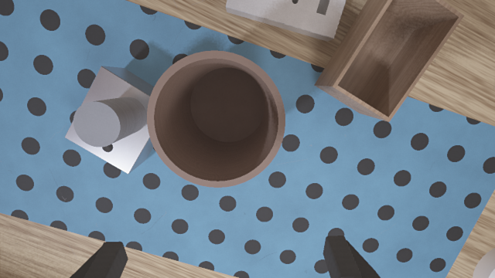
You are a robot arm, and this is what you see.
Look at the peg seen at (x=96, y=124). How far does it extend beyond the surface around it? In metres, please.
0.052
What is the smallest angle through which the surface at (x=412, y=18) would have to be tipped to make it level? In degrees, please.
90
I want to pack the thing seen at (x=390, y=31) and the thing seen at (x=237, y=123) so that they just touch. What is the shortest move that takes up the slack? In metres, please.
0.049
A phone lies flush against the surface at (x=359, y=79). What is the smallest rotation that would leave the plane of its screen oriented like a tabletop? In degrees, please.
0
